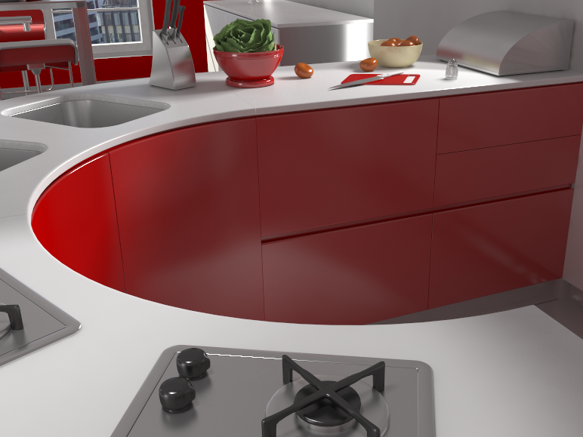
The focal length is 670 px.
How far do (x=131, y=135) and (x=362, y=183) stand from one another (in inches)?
29.4

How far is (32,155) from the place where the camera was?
1.60 meters

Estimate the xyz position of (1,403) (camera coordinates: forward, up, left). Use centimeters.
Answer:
(70, -19, 29)

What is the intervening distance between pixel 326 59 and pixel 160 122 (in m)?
2.37

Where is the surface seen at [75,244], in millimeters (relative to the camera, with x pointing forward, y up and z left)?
(1511, -58, 476)

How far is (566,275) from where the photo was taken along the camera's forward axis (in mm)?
2519

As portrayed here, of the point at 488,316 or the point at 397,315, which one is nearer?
the point at 488,316

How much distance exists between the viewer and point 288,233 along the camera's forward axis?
2069 millimetres

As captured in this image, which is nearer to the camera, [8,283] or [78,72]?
[8,283]

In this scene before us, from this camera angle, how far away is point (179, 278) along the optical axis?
1.91 metres

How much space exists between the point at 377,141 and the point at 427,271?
532 mm

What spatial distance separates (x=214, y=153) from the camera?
6.11 ft

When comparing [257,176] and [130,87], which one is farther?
[130,87]

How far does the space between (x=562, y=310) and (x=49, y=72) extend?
17.2 ft

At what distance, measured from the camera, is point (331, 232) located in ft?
6.91

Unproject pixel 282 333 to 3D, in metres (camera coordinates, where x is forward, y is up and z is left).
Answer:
(0.80, -0.14, 0.01)

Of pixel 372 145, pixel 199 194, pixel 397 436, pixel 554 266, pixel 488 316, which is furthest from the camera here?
pixel 554 266

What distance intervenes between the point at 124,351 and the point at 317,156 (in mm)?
1289

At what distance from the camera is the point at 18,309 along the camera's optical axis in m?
0.81

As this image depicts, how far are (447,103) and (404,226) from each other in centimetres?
42

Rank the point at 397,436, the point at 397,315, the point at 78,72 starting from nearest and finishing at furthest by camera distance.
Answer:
the point at 397,436
the point at 397,315
the point at 78,72

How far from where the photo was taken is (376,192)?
211cm

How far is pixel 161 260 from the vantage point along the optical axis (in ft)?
6.05
